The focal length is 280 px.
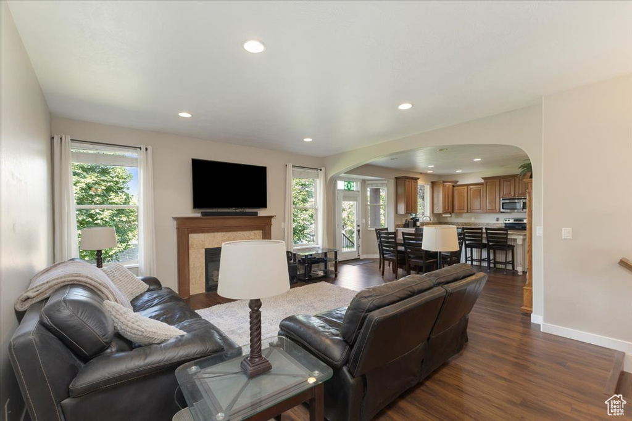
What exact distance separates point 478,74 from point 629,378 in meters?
3.00

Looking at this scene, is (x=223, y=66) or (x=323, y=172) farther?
(x=323, y=172)

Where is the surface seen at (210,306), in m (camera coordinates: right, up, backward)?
(-1.54, -1.41, -4.09)

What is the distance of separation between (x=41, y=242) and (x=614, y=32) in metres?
5.12

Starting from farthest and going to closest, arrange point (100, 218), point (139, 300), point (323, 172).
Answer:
point (323, 172), point (100, 218), point (139, 300)

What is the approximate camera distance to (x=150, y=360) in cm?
148

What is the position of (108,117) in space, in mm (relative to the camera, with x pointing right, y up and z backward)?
(-2763, 1240, -3715)

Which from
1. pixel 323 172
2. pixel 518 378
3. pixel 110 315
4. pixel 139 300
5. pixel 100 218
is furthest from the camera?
pixel 323 172

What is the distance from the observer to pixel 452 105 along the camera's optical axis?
3.38m

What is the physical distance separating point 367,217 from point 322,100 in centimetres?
579

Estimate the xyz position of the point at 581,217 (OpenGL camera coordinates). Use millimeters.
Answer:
(2811, -72, -2961)

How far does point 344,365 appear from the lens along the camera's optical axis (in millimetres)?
1714

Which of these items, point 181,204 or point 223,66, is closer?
point 223,66

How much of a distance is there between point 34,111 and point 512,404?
15.0 feet

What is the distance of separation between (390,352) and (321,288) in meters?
3.32

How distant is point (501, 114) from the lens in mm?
3650

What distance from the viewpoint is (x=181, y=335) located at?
1757mm

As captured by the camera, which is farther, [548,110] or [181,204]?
[181,204]

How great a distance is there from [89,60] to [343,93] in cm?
229

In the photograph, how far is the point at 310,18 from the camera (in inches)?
72.4

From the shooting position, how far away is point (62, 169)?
3.59 meters

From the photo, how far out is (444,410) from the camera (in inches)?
76.7

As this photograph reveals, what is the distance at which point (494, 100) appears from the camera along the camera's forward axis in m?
3.24
